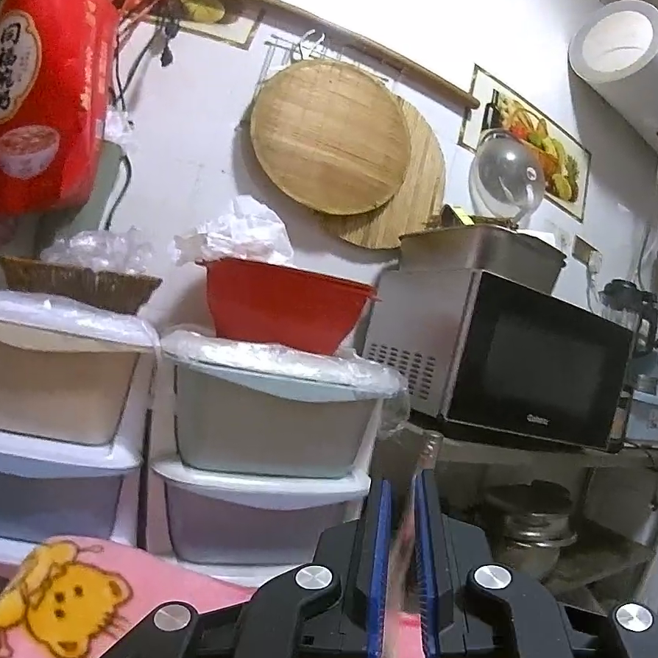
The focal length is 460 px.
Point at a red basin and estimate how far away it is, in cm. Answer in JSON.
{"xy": [280, 305], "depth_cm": 61.6}
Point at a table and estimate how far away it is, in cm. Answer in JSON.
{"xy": [52, 622], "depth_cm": 31.3}
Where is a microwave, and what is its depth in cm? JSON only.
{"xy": [538, 364], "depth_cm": 78.3}
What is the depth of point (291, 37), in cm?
78.5
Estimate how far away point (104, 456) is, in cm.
50.5
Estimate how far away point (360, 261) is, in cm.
99.3
